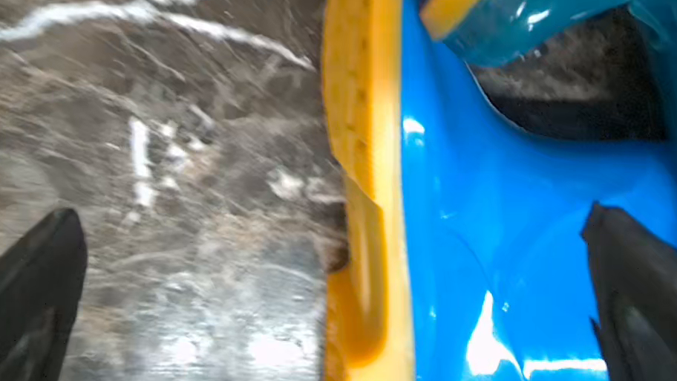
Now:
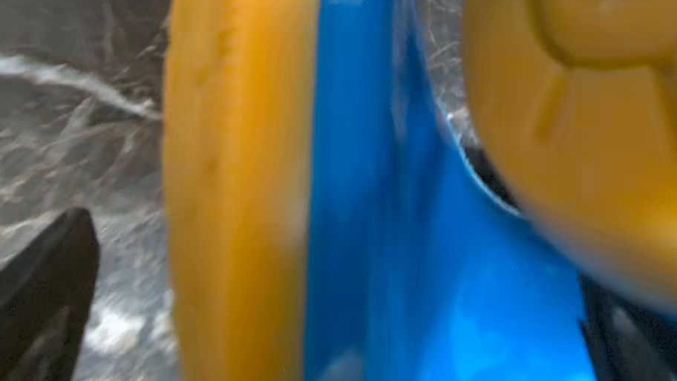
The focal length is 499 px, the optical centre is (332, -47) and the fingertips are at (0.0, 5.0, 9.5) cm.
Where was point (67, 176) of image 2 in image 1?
[263, 95]
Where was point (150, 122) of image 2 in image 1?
[307, 69]
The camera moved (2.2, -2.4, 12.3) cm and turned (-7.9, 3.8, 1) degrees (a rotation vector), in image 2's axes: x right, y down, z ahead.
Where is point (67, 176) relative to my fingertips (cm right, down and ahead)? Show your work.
Same point in image 1: (263, 95)
Lens distortion: small
With the camera's turn undone = (263, 95) rotated by (7.9, -3.8, -1) degrees = (233, 26)
Shift in x = 233 - 67 = 166 px
Pixels from centre = 233 - 332 = -99 px
Depth = (focal length · move right - pixels from centre · move ahead) / shift = (499 · 2.2 - (-99) · 12.3) / 166 = (1097.8 - (-1217.7)) / 166 = 2315.5 / 166 = 13.9 cm
Right of the camera ≈ -7.4 cm
Down from the camera ≈ 5.9 cm
From the fingertips = (right, down, depth) - fingertips = (-7.4, 5.9, 13.9) - (0.0, 5.0, 9.5) = (-7.4, 0.9, 4.4) cm
Would closing now pinch that exact spot? no
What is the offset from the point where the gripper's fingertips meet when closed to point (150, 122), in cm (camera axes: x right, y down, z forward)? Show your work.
Same point in image 1: (307, 69)
Lens distortion: small
With the camera's turn undone = (307, 69) rotated by (7.9, -3.8, -1) degrees = (276, -1)
Shift in x = 276 - 150 = 126 px
Pixels from centre = 276 - 332 = -56 px
Depth = (focal length · move right - pixels from centre · move ahead) / shift = (499 · 2.2 - (-56) · 12.3) / 126 = (1097.8 - (-688.8)) / 126 = 1786.6 / 126 = 14.2 cm
Right of the camera ≈ -5.2 cm
Down from the camera ≈ 4.5 cm
From the fingertips = (right, down, depth) - fingertips = (-5.2, 4.5, 14.2) - (0.0, 5.0, 9.5) = (-5.2, -0.5, 4.7) cm
Would closing now pinch that exact spot? no
